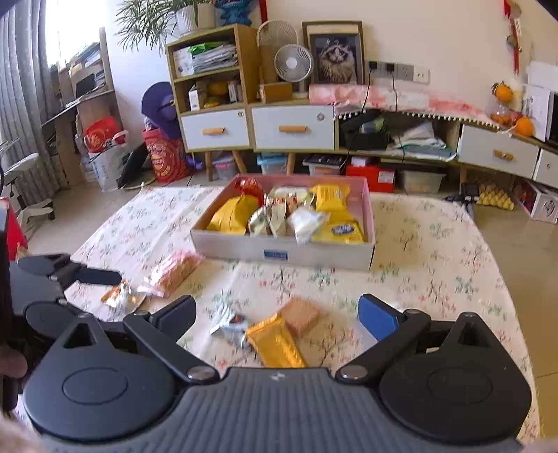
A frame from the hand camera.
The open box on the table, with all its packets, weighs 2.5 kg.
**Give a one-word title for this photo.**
Packets

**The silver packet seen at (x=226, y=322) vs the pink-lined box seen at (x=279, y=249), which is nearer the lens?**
The silver packet

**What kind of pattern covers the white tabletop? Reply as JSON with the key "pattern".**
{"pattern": "scattered small multicolored triangles"}

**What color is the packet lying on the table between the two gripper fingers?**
Orange-gold

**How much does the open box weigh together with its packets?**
The open box and its packets weigh 2.5 kg.

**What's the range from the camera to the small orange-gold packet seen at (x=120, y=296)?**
12.4 in

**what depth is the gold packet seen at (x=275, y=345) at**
9.1 in

